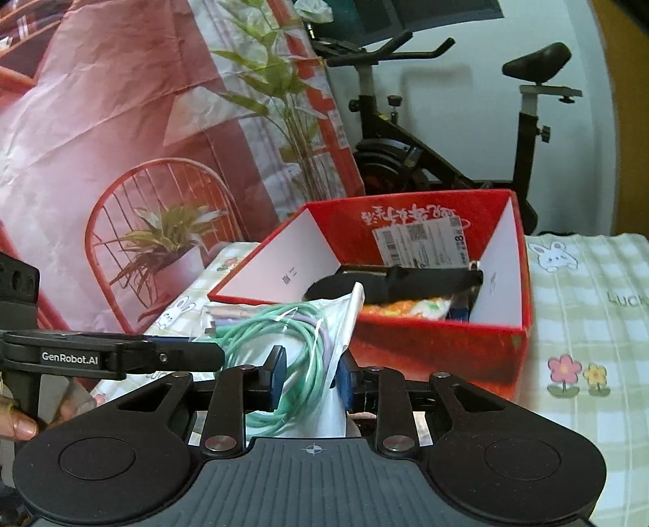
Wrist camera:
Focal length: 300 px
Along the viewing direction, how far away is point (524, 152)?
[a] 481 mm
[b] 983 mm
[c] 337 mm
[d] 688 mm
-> d
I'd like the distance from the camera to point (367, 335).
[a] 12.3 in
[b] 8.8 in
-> b
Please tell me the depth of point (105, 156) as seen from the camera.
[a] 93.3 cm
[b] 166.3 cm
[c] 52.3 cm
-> c
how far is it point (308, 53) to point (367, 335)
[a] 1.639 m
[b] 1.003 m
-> b
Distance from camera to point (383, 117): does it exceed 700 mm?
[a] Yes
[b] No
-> a
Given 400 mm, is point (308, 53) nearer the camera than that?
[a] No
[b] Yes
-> a
